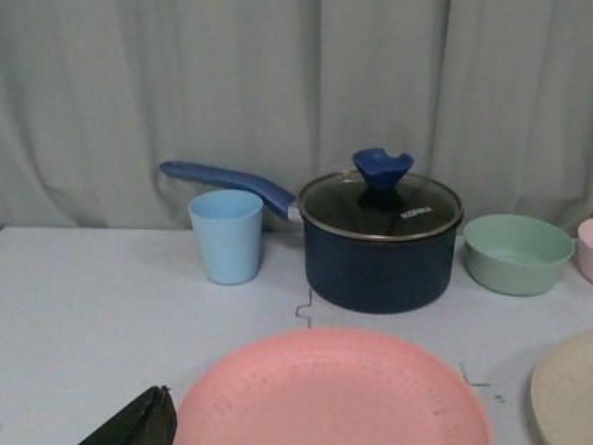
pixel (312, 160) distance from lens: 65.5 centimeters
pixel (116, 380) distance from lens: 49.0 centimeters
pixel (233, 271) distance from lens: 60.6 centimeters
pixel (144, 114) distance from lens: 63.8 centimeters
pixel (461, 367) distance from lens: 48.8 centimeters
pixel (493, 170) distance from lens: 64.2 centimeters
